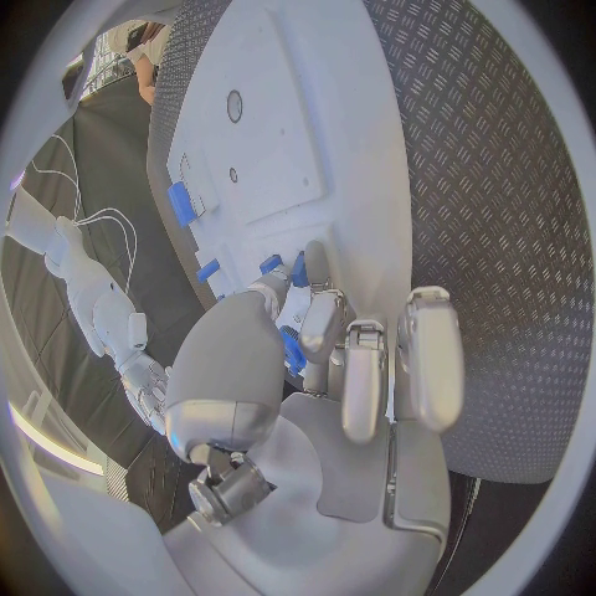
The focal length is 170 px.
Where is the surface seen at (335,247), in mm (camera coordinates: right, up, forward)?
(25, 30, 118)

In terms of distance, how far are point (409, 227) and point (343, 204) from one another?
0.139ft

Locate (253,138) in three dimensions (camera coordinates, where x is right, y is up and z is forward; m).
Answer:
(-0.035, 0.097, 0.102)

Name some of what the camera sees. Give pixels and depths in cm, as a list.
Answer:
- small blue peg (294,354): 21.3 cm

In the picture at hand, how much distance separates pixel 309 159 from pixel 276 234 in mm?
67

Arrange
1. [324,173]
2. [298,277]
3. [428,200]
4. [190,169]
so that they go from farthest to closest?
1. [190,169]
2. [298,277]
3. [324,173]
4. [428,200]

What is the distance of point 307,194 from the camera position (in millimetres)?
103

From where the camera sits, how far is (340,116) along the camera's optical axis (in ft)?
0.234

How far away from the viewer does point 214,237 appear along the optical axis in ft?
0.784

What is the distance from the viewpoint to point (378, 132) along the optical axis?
2.61 inches

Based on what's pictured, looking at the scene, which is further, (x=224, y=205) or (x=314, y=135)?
(x=224, y=205)

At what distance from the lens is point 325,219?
0.111 meters

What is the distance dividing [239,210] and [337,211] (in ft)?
0.339

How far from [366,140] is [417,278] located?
0.244 feet

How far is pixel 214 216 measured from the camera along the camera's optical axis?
0.688 feet

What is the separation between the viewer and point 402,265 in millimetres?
95

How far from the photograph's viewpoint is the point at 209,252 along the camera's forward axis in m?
0.271

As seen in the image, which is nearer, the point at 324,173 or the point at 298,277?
the point at 324,173
